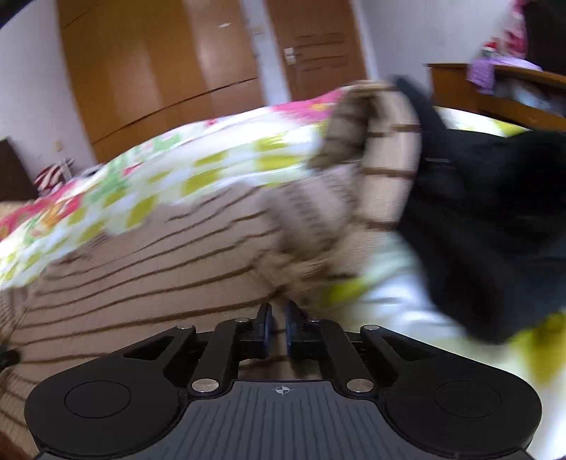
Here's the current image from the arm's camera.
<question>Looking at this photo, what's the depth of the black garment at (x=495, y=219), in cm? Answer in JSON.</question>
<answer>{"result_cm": 9.7}</answer>
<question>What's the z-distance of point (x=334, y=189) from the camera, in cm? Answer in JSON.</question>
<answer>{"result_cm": 16.2}</answer>
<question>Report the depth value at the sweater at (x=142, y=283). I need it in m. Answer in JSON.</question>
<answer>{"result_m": 0.203}</answer>
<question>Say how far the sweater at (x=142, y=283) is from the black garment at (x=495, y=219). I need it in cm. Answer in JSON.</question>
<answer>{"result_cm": 25.3}</answer>
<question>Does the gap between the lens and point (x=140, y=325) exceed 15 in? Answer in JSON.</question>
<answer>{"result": false}</answer>
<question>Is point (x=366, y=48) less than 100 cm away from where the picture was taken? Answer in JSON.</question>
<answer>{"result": false}</answer>
